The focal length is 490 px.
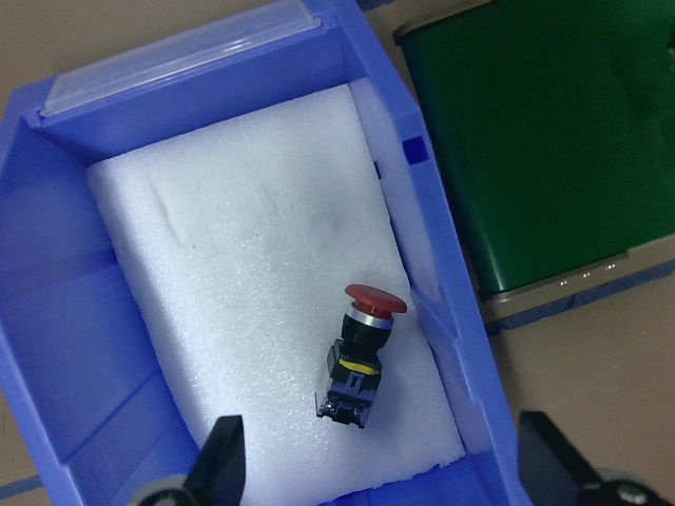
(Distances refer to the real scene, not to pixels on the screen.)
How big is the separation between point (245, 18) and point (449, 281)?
18.9 centimetres

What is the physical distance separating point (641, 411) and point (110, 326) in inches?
15.09

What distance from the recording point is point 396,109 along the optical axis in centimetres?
19.7

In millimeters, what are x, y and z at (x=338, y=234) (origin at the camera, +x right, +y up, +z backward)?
(-5, 12, -315)

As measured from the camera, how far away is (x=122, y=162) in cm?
30.8

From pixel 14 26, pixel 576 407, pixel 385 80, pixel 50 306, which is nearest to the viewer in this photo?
pixel 385 80

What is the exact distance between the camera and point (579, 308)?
1.186 ft

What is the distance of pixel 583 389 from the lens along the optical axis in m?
0.371

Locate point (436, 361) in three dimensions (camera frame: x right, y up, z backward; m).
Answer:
(0.058, -0.070, -0.319)

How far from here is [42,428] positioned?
0.220m

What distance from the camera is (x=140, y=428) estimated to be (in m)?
0.287

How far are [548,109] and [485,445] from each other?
0.182 metres

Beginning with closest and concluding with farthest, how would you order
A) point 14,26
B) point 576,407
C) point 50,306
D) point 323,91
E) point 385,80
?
point 385,80
point 50,306
point 323,91
point 14,26
point 576,407

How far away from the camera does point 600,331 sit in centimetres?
36.4

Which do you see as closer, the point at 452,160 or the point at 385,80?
the point at 385,80

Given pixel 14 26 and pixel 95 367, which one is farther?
pixel 14 26

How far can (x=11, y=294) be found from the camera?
22.8cm

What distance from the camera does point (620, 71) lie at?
0.270 m

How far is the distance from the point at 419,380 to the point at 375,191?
13.0 centimetres

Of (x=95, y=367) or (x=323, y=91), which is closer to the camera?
(x=95, y=367)

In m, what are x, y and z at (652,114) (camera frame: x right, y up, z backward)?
(0.171, 0.078, -0.274)

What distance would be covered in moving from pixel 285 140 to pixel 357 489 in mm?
242

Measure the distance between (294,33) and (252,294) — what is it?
16.0 cm
